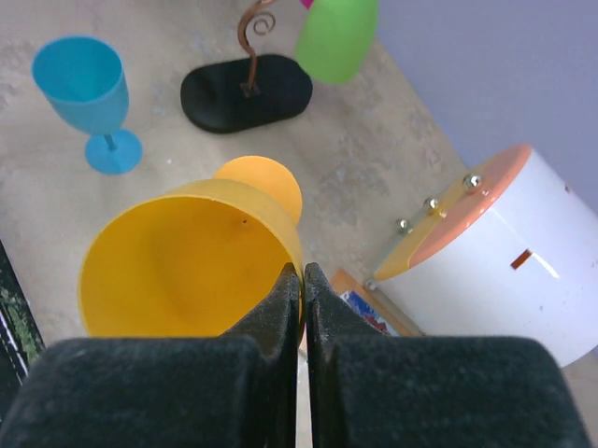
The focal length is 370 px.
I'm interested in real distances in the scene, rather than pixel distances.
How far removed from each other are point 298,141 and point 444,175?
27.2 cm

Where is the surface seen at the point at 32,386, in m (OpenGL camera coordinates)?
(-0.024, -0.014, -0.032)

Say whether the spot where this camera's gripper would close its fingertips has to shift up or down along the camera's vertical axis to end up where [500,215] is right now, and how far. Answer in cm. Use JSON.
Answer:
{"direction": "up", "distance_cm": 2.9}

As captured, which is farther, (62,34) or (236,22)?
(236,22)

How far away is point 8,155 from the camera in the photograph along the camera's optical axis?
1.582 ft

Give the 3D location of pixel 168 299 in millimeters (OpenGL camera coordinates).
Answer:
(-66, -34, -177)

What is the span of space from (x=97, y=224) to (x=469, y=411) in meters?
0.539

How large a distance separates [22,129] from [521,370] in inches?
25.03

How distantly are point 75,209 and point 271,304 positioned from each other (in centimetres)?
48.6

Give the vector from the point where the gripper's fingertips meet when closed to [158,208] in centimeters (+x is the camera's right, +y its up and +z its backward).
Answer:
(-6.1, 2.4, -0.5)

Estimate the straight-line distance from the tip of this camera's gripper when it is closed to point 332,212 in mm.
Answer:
433

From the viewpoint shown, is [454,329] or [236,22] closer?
[454,329]

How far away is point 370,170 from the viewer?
622mm

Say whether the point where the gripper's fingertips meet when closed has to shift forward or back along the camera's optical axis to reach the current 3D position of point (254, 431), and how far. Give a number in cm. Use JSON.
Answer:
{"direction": "back", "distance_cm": 10.7}

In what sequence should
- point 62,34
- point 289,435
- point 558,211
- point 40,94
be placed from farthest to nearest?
point 62,34
point 40,94
point 558,211
point 289,435

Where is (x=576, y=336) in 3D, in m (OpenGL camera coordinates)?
(0.253, -0.101, -0.339)

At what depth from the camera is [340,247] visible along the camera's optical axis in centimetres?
56.1

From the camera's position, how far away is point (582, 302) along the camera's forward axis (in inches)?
13.31

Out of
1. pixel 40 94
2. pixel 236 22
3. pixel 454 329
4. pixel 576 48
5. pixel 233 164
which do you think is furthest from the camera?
pixel 236 22

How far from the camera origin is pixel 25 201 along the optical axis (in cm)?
47.0

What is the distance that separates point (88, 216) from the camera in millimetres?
483

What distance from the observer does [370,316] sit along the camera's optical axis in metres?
0.533

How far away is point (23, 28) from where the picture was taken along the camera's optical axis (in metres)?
0.544

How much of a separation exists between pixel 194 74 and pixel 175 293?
1.600 feet

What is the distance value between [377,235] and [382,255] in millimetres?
35

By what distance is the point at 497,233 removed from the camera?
33.9 cm

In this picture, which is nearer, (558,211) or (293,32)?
(558,211)
